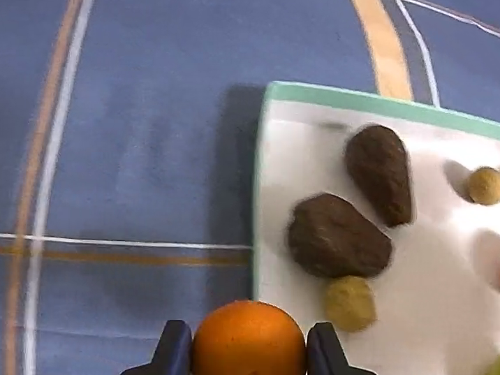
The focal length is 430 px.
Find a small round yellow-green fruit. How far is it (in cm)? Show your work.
Location: (347, 302)
Edges: (324, 308), (374, 300)
Apparent size = sqrt((374 - 324)^2 + (308 - 300)^2) = 51 px
True size ≈ 2.3 cm
Depth = focal length * true size / apparent size = 430 * 2.3 / 51 = 19.4 cm
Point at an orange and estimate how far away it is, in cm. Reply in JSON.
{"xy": [250, 350], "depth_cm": 10.5}
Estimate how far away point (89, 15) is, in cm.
24.3
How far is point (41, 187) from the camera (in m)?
0.198
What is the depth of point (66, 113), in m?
0.215
